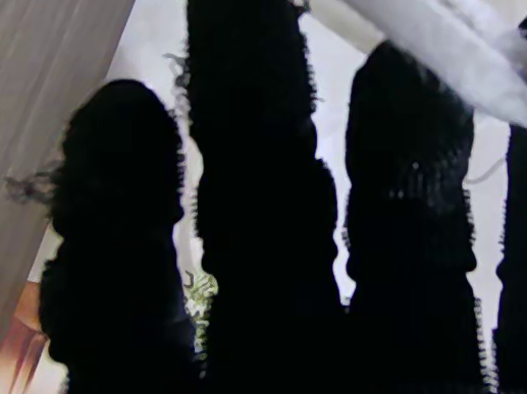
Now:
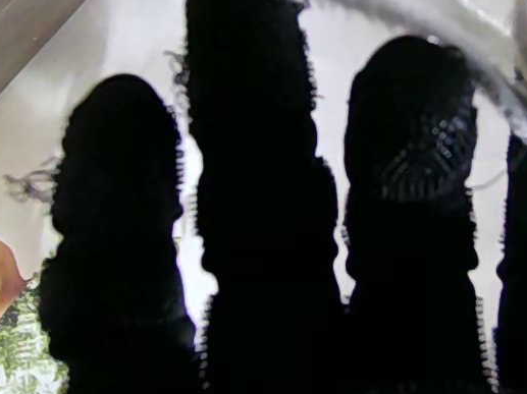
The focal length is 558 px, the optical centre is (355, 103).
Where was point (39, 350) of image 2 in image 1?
hidden
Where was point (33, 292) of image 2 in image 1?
hidden
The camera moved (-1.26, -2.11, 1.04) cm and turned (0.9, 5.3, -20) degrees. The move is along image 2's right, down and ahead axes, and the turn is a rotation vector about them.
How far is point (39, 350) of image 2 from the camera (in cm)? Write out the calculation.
Same point in image 1: hidden, so can't triangulate
Depth by eye ~ 42.7 cm
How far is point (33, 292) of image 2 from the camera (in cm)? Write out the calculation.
Same point in image 1: hidden, so can't triangulate
Depth by eye ~ 43.0 cm
